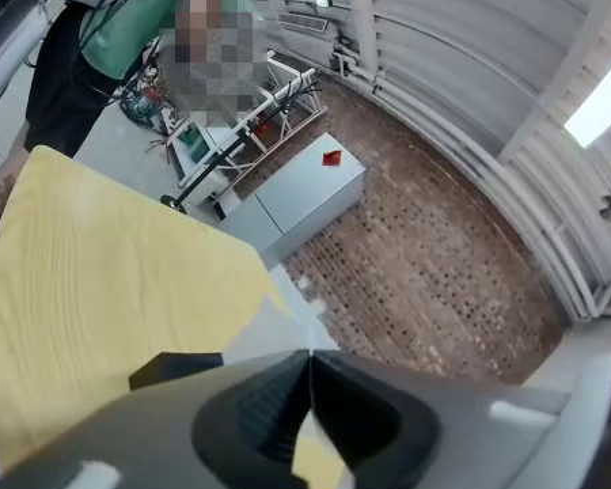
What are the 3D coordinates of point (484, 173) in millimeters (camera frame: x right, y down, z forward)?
(1670, -679, 1510)

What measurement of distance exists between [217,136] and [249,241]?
1.425 meters

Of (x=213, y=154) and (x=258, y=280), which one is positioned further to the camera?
(x=213, y=154)

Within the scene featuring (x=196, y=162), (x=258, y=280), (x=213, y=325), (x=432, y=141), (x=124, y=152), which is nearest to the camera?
(x=213, y=325)

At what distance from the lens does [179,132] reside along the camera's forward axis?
2.367 metres

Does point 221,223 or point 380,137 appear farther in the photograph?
point 380,137

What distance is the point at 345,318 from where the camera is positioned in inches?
75.03

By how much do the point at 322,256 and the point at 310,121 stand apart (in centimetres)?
173.9

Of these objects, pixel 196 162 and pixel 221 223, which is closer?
pixel 221 223

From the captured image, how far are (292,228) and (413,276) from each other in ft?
3.984

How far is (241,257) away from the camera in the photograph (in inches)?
22.09

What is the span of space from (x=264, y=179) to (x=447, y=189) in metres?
2.110

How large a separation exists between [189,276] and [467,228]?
2.289 meters

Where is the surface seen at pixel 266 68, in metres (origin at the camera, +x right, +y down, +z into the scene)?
(-0.565, -2.590, 2.457)

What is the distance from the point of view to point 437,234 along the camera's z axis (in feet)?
5.903

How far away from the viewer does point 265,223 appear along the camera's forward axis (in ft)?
5.506

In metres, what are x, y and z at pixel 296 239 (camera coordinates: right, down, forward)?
(-0.081, -0.044, 1.888)

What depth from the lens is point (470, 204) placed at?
1750mm

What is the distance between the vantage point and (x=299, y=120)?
252.0 centimetres

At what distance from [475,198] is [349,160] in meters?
1.425

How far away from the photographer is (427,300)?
171.3 cm

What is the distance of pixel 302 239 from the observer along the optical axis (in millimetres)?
1985

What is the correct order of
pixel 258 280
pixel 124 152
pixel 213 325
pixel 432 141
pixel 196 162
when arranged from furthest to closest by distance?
pixel 196 162
pixel 432 141
pixel 124 152
pixel 258 280
pixel 213 325
